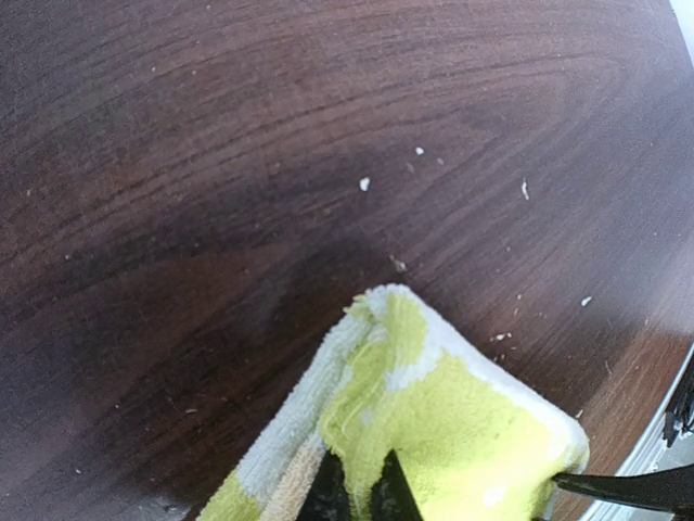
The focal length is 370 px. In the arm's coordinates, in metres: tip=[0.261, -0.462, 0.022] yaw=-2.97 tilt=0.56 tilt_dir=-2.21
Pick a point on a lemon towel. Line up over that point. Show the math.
Lemon towel: pixel (466, 445)
Spot straight below the gripper: (343, 441)
Offset right in the picture ≈ 0.025 m
Offset up in the picture ≈ 0.006 m
Picture right, in the arm's axes = (cos(yaw), sin(yaw)) = (cos(-2.97), sin(-2.97)) = (-0.985, -0.171)
Picture up, in the arm's axes = (-sin(yaw), cos(yaw)) = (0.171, -0.985)
Move = offset right * picture right + offset up * picture up = 0.025 * (-0.985, -0.171) + 0.006 * (0.171, -0.985) = (-0.024, -0.010) m
Target = tip + move = (0.261, -0.462) + (-0.024, -0.010) = (0.237, -0.472) m
Distance to move = sqrt((-0.024)^2 + (-0.010)^2) = 0.026 m
Already lined up (within 0.02 m)? 0.026 >= 0.02, so no
